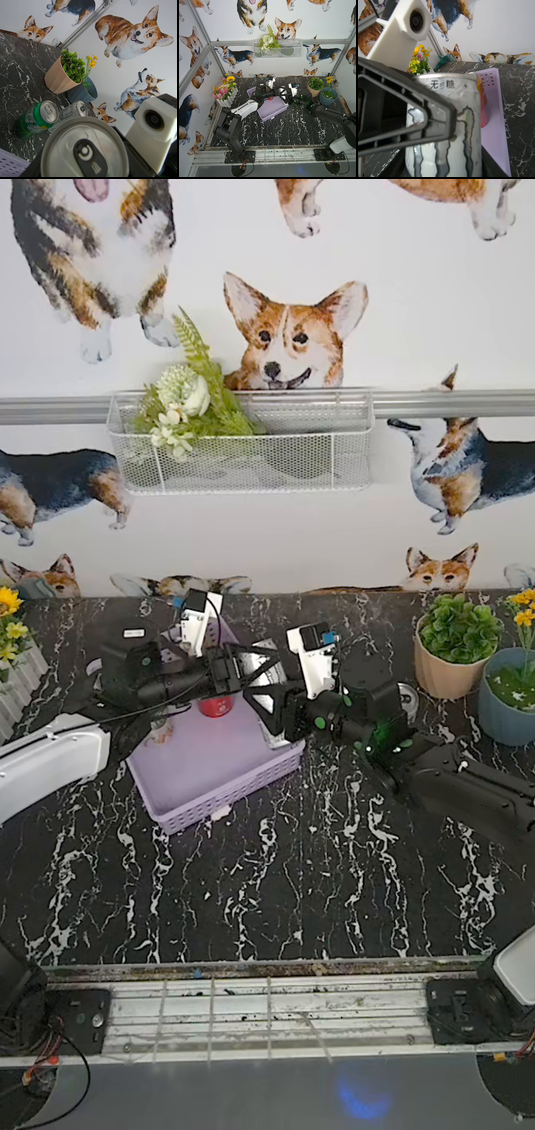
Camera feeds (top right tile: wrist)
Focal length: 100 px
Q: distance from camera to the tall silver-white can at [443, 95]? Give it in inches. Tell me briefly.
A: From the viewpoint of this photo, the tall silver-white can at [443, 95] is 2.3 inches away.
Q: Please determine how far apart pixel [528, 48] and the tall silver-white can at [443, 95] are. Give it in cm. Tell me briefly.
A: The tall silver-white can at [443, 95] lies at a distance from pixel [528, 48] of about 47.8 centimeters.
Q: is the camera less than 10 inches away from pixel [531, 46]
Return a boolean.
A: false
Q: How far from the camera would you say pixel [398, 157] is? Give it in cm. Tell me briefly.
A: The distance from the camera to pixel [398, 157] is 6.8 centimeters.
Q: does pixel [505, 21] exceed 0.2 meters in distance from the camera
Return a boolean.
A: true
